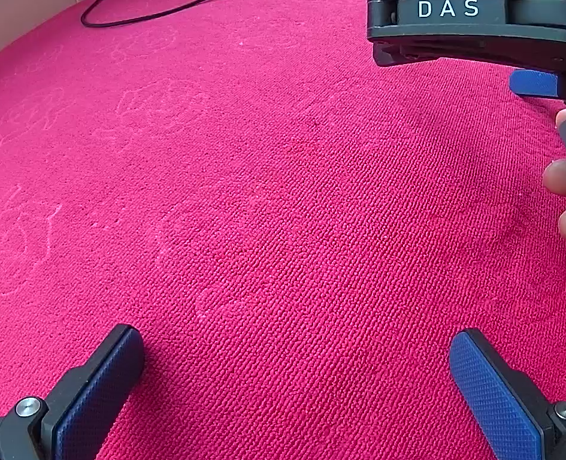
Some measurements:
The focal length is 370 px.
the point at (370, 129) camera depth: 17.6 cm
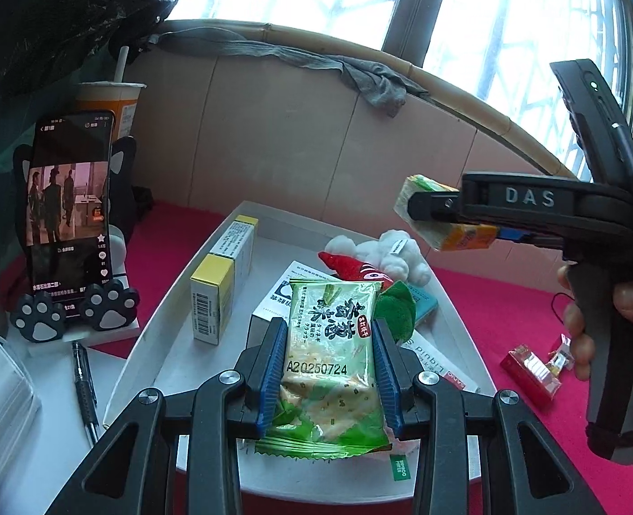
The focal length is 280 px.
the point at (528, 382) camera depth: 21.9 cm
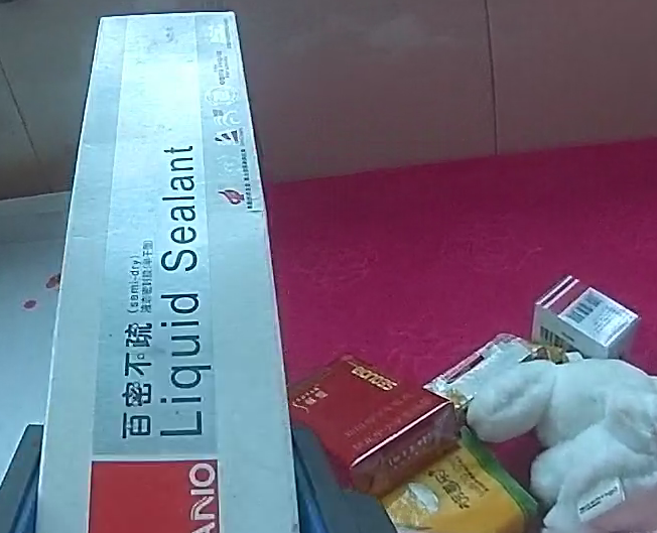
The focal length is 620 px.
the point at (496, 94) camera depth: 47.9 cm
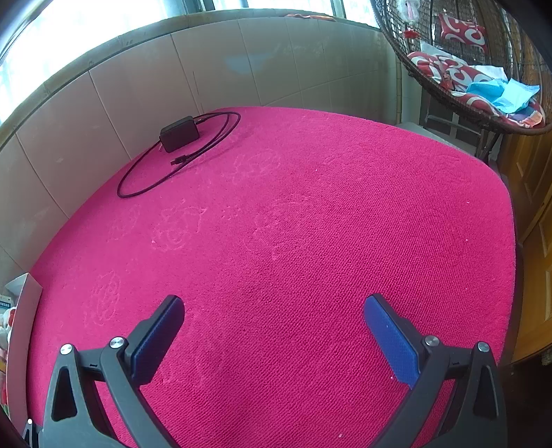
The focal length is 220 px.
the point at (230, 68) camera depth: 45.6 cm
